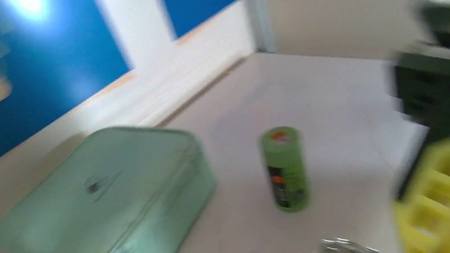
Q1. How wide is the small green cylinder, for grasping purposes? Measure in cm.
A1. 4.5 cm.

